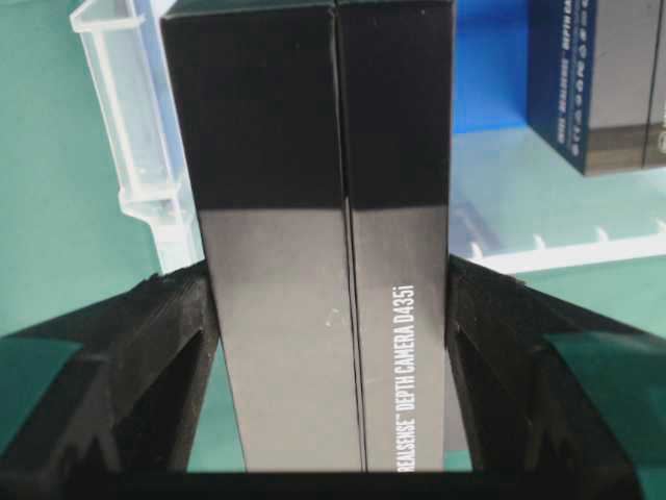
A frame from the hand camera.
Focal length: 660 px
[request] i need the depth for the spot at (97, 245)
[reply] About 47.0cm.
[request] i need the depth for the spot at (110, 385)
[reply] About 10.2cm.
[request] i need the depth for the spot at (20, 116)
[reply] About 42.3cm.
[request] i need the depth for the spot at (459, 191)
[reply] About 37.7cm.
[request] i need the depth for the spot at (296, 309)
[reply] About 15.2cm.
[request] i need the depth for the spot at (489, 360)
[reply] About 12.2cm.
